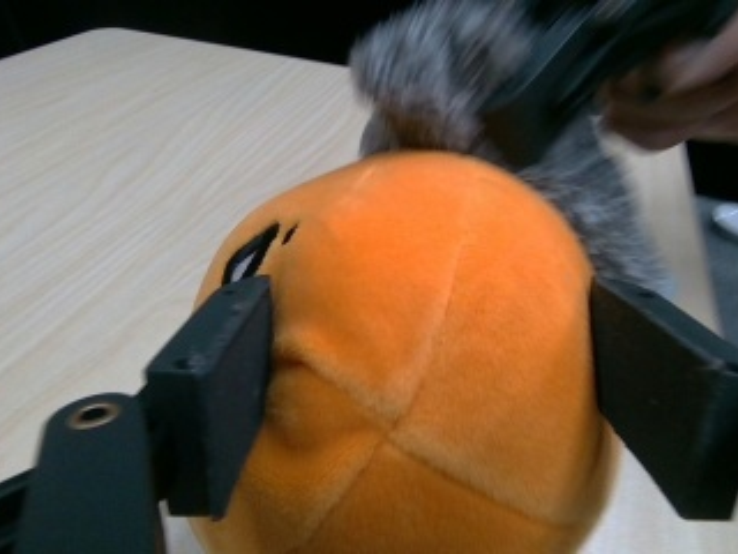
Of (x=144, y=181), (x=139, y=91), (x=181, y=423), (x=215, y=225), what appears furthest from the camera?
(x=139, y=91)

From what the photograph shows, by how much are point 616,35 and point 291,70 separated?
0.397 meters

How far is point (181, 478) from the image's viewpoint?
7.0 cm

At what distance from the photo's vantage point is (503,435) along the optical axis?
0.082 m

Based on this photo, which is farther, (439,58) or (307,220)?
(439,58)

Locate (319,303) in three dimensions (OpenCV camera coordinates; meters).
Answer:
(-0.009, 0.005, 0.090)

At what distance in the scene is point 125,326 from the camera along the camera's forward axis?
23.0 cm

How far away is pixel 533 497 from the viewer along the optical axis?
0.081 m

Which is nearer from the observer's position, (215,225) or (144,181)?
(215,225)

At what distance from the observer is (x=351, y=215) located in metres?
0.104

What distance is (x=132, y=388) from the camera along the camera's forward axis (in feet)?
0.674

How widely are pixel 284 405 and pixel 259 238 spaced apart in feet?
0.138

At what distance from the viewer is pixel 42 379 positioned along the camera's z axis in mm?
208

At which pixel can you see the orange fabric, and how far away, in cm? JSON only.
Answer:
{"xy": [416, 356], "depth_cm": 8.3}

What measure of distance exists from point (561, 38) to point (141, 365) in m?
0.196

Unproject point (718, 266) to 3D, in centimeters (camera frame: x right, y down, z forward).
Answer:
(93.7, -2.8, 130.3)

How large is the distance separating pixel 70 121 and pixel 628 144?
38.2 centimetres

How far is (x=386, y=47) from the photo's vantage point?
12.0cm
